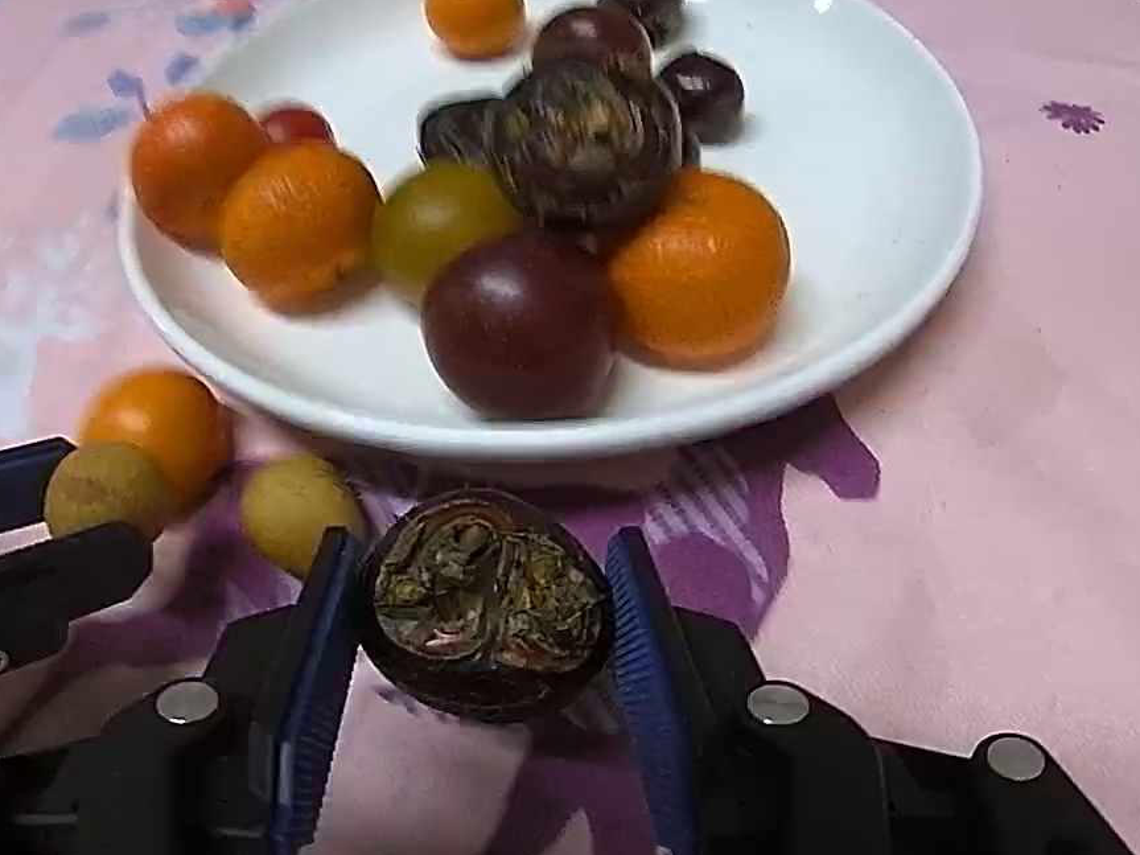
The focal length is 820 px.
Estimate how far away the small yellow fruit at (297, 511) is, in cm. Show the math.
Actual span ≈ 2.4 cm
Edges: (250, 540), (344, 483)
Span in the image = √((344 - 250)² + (540 - 483)²) = 110 px
Depth = focal length · actual span / span in the image = 820 · 2.4 / 110 = 17.9 cm
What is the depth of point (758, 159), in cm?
23.7
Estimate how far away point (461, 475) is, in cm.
18.5
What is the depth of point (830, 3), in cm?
25.6
